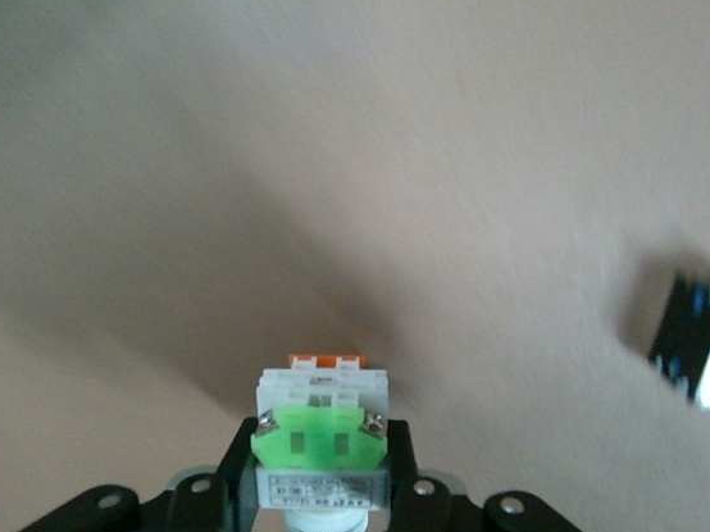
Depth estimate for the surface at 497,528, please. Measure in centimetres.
Approximately 10.3 cm.
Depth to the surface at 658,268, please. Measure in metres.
Approximately 0.158 m.
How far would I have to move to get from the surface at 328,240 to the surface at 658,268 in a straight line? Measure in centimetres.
Approximately 10.6 cm.
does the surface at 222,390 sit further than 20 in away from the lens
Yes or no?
No.
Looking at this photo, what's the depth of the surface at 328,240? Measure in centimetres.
Approximately 16.2 cm.
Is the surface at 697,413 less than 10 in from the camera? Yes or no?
Yes.
